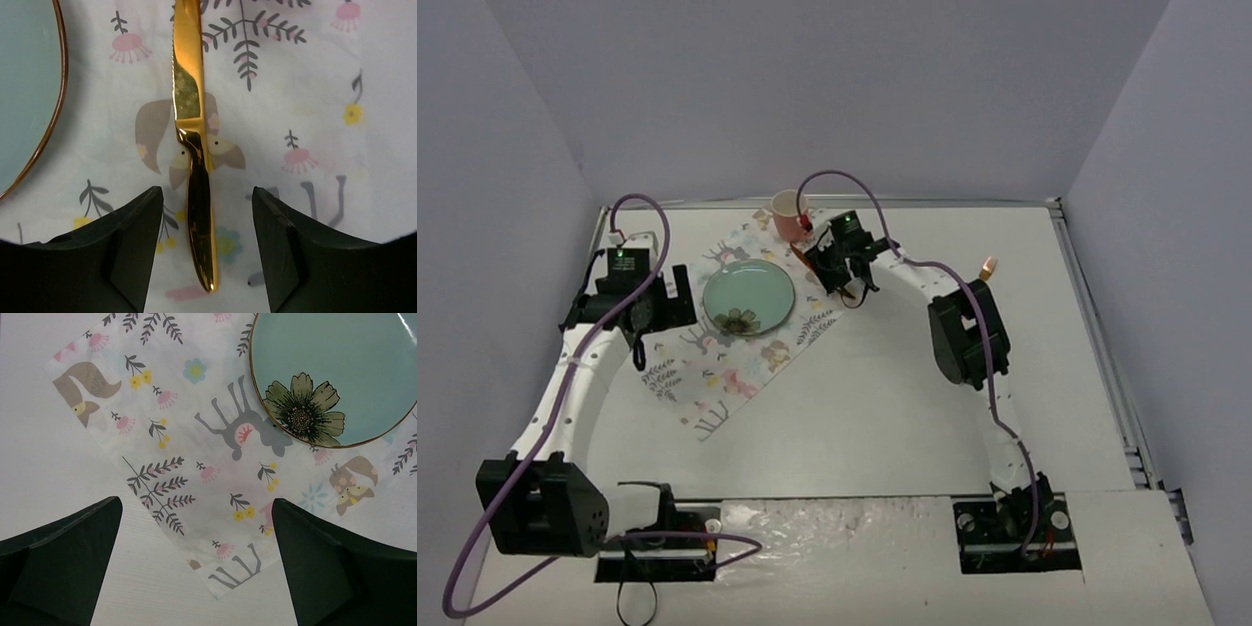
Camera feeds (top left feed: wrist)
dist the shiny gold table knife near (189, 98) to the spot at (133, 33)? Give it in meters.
I'd say 0.050 meters.
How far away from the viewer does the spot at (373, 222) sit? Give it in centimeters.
It's 18.0 centimeters away.
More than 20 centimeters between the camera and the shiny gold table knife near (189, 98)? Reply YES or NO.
NO
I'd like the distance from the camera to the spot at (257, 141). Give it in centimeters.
Roughly 16.6 centimeters.
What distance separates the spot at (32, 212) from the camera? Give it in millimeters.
Maybe 156 millimeters.
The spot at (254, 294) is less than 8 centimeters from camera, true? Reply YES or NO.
NO
